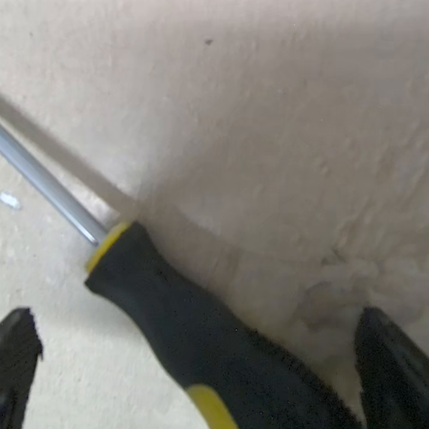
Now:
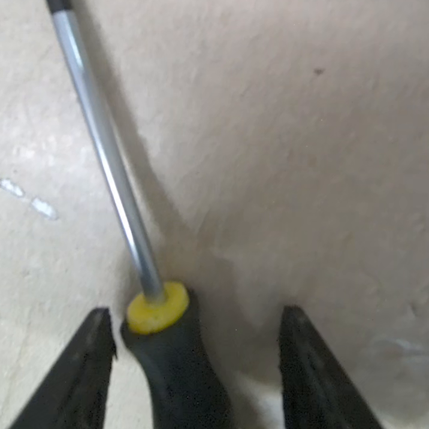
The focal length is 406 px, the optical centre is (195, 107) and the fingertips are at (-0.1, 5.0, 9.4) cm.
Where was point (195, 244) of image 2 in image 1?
[137, 212]
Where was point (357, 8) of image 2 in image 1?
out of view
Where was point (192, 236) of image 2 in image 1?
[133, 205]
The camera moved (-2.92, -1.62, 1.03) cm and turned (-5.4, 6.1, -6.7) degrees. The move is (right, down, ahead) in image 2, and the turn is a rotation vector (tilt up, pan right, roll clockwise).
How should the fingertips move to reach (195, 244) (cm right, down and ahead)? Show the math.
Match in image 1: (137, 212)
Lens distortion: small
With the camera's turn undone = (137, 212) rotated by (5.4, -6.1, 6.7) degrees = (84, 164)
Shift in x = 84 - 195 = -111 px
Pixels from centre = 84 - 195 = -111 px
Depth = (focal length * move right - pixels from centre * move ahead) / shift = (406 * (-2.92) - (-111) * 1.03) / (-111) = (-1185.52 - (-114.33)) / (-111) = -1071.19 / (-111) = 9.7 cm
Right of the camera ≈ 0.0 cm
Down from the camera ≈ 3.1 cm
From the fingertips = (right, down, depth) - fingertips = (0.0, 3.1, 9.7) - (-0.1, 5.0, 9.4) = (0.1, -1.9, 0.3) cm
Between the fingers? maybe
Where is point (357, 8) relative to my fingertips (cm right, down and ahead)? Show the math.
Match in image 1: out of view, so can't triangulate
Estimated depth ≈ 7.7 cm
Right of the camera = (x - centre x) * depth / focal length = (357 - 195) * 7.7 / 406 = 3.1 cm
Down from the camera = (y - centre y) * depth / focal length = (8 - 107) * 7.7 / 406 = -1.9 cm
From the fingertips = (right, down, depth) - fingertips = (3.1, -1.9, 7.7) - (-0.1, 5.0, 9.4) = (3.2, -6.9, -1.7) cm
Between the fingers? no
